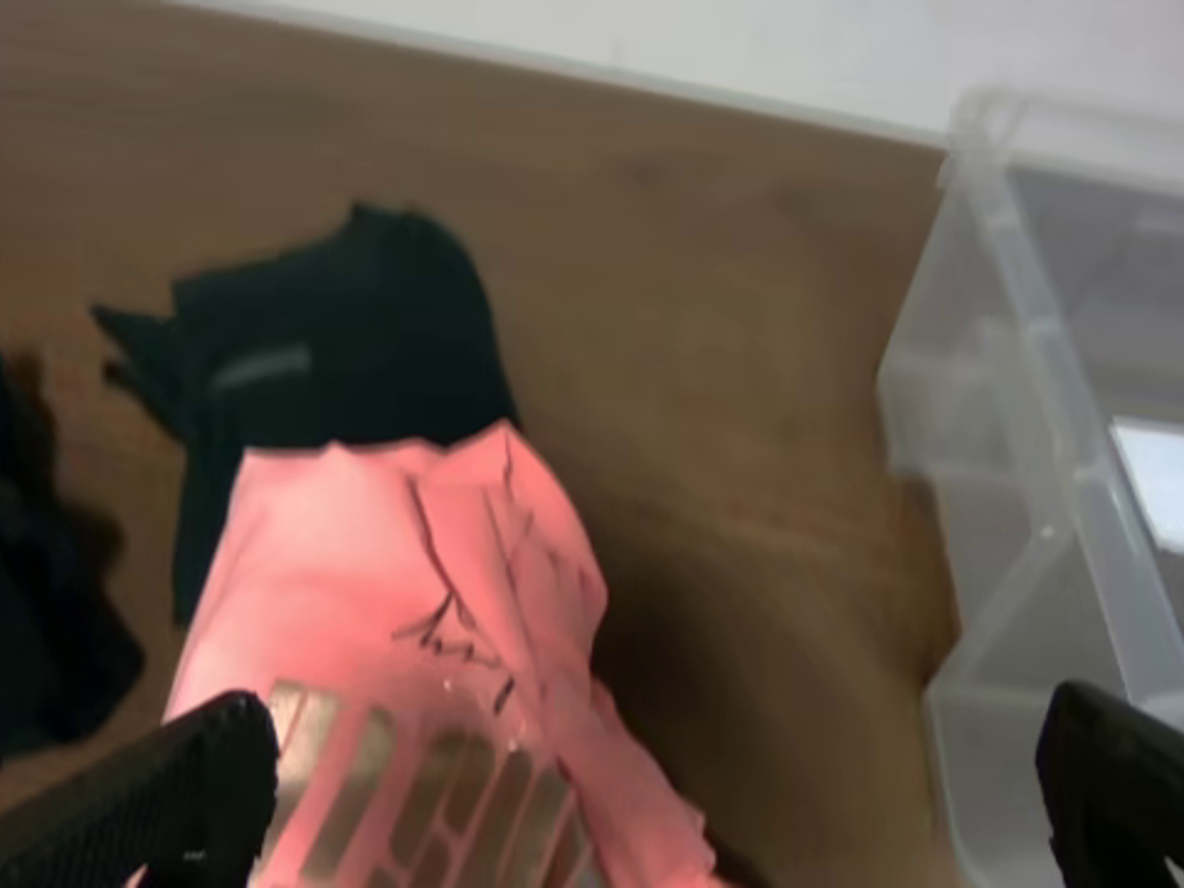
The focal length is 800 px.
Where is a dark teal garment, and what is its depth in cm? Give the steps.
Location: (324, 344)
Edge pixels: (185, 448), (491, 328)
Size in pixels = sqrt((491 - 185)^2 + (448 - 328)^2) = 329 px
Real size ≈ 13.0 cm
Distance from the camera = focal length * real size / size in pixels = 800 * 13.0 / 329 = 31.6 cm
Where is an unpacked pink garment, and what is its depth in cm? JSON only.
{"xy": [400, 612], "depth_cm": 22.3}
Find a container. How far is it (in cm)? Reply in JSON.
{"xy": [1153, 368], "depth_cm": 39.7}
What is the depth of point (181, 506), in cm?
27.0
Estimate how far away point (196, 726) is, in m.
0.083
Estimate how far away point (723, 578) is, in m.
0.312
